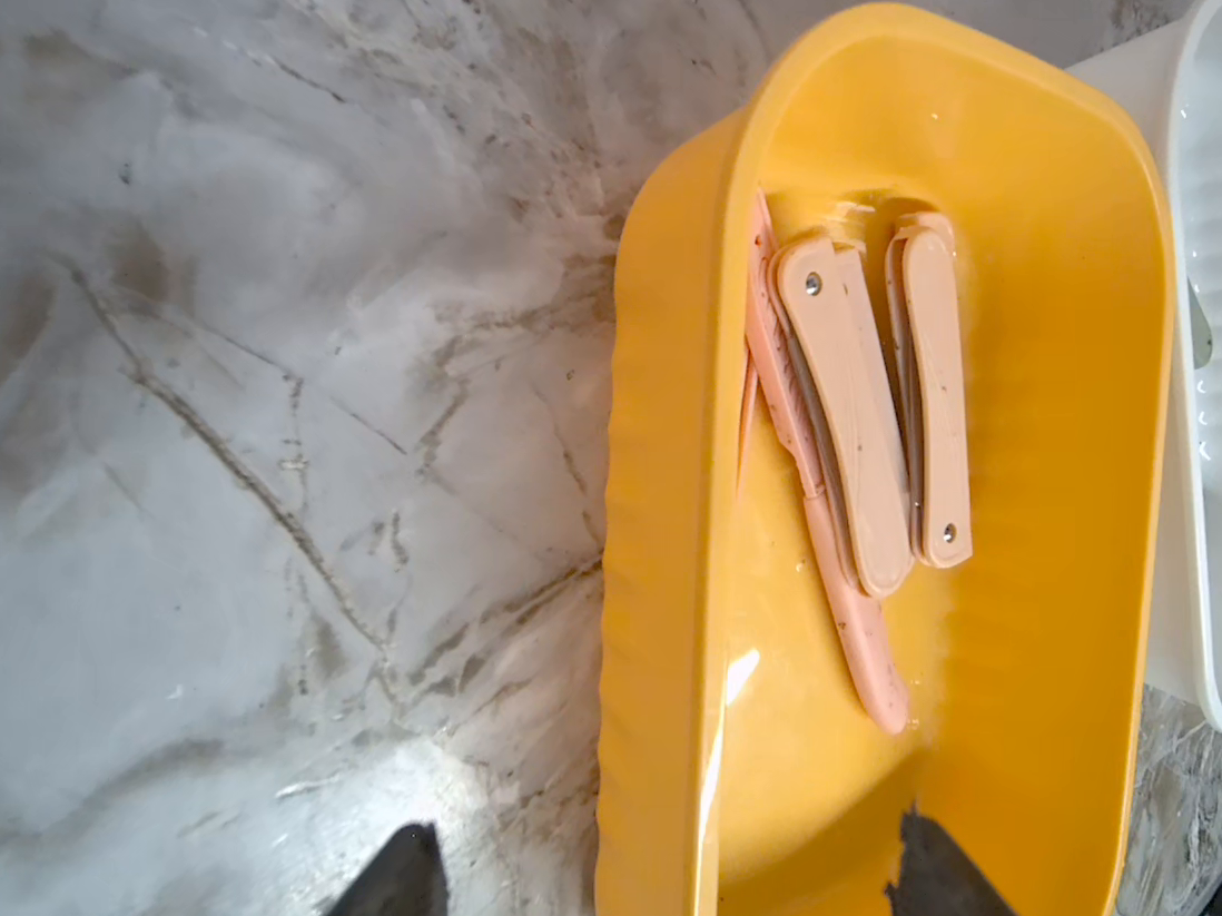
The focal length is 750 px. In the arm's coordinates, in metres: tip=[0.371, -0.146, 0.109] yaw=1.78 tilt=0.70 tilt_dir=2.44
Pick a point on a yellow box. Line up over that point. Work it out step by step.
Yellow box: at (1061, 317)
Spot straight below the gripper: (446, 646)
Error right in the image ≈ 0.177 m
Error up in the image ≈ 0.075 m
Image right, in the arm's axes = (cos(yaw), sin(yaw)) = (cos(1.78), sin(1.78)) = (-0.208, 0.978)
Image up, in the arm's axes = (-sin(yaw), cos(yaw)) = (-0.978, -0.208)
Move = error right · image right + error up · image up = 0.177 · (-0.208, 0.978) + 0.075 · (-0.978, -0.208) = (-0.110, 0.158) m
Goal = tip + move = (0.371, -0.146) + (-0.110, 0.158) = (0.261, 0.012) m
Distance to move = √((-0.110)² + 0.158²) = 0.193 m
Already lined up (within 0.02 m)? 0.193 ≥ 0.02, so no
